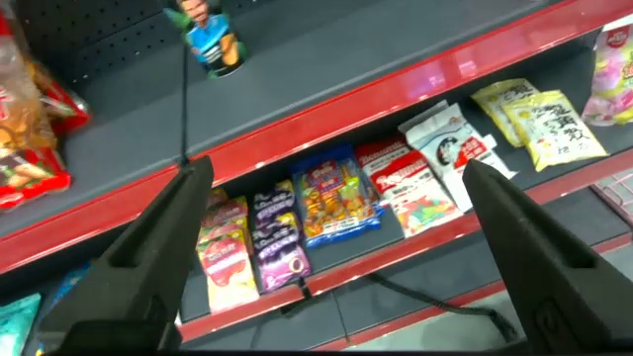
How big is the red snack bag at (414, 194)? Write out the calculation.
Real size ~ 16.6 cm
Opposite edges: (394, 160), (434, 226)
Size in the image = sqrt((434 - 394)**2 + (226 - 160)**2) = 77 px
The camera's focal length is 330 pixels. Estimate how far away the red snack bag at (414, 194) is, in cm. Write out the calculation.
Depth = focal length * real size / size in the image = 330 * 16.6 / 77 = 71.1 cm
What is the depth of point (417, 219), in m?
0.679
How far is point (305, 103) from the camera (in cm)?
35.5
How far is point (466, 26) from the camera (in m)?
0.348
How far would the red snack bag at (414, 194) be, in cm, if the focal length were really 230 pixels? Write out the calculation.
Depth = focal length * real size / size in the image = 230 * 16.6 / 77 = 49.6 cm
